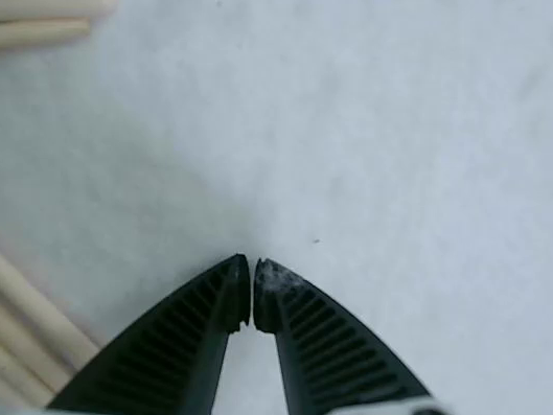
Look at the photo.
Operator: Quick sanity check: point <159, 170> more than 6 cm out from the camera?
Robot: Yes.
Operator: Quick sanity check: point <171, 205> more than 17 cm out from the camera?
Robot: No.
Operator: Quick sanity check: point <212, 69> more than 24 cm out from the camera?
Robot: No.
